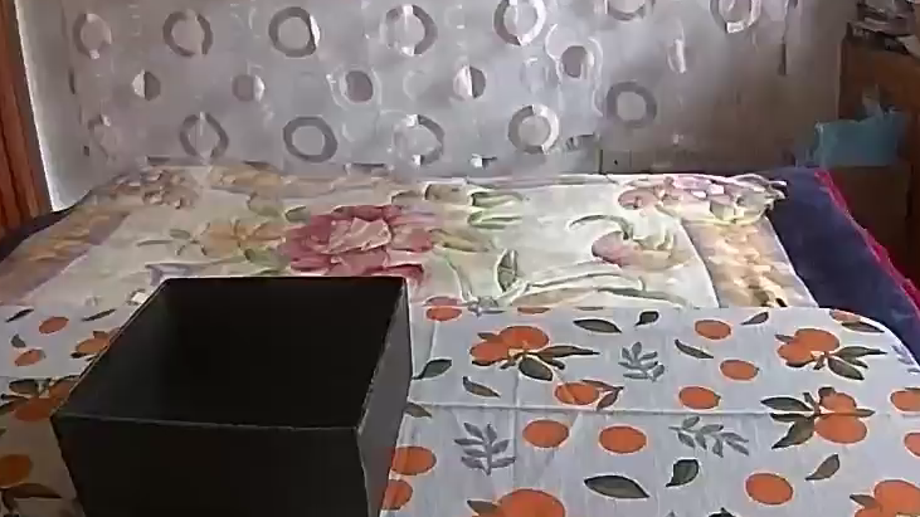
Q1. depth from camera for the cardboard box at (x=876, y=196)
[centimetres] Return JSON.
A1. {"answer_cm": 158.0}

